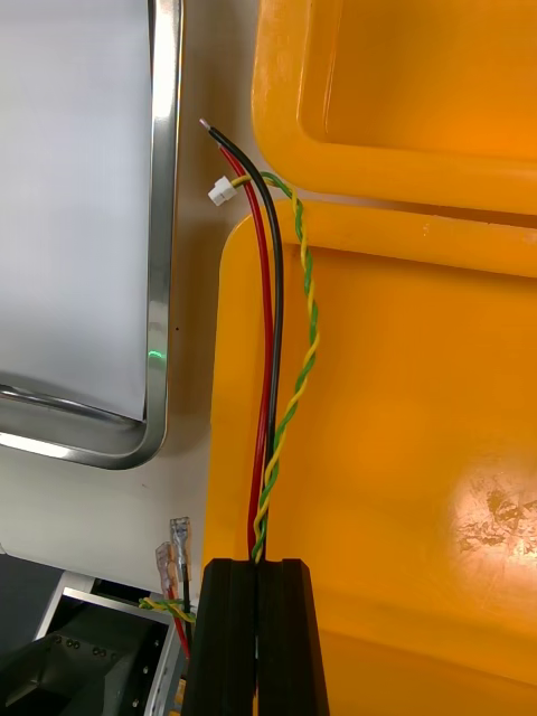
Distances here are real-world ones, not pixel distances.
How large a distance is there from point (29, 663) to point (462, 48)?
27.01 inches

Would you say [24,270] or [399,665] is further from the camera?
[399,665]

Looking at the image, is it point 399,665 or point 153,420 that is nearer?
point 153,420

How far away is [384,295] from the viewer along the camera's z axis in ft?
0.72

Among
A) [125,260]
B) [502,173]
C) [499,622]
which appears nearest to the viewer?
[502,173]

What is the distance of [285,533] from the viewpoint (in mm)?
283

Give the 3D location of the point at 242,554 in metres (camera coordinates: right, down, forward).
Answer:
(-0.008, 0.099, 0.222)

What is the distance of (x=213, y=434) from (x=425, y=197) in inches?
4.83

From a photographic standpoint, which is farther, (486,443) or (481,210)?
(486,443)

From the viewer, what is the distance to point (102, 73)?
20.3 cm

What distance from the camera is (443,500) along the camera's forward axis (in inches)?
9.99

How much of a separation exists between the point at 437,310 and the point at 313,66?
125 millimetres

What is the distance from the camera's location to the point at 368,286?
0.22 metres

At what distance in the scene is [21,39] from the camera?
0.20 m

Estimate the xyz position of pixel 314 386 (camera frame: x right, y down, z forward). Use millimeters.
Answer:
(31, 16, 243)

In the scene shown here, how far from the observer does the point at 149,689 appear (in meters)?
0.54

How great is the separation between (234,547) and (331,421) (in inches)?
3.35

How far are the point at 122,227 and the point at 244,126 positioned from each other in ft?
0.26

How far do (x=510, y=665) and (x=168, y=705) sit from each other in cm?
46.3

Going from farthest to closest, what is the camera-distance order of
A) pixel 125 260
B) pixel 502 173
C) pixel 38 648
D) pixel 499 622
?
1. pixel 38 648
2. pixel 499 622
3. pixel 125 260
4. pixel 502 173

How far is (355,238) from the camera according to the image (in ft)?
0.49

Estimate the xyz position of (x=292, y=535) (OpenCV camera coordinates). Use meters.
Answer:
(0.022, 0.114, 0.283)

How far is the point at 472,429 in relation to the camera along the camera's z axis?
23.5cm
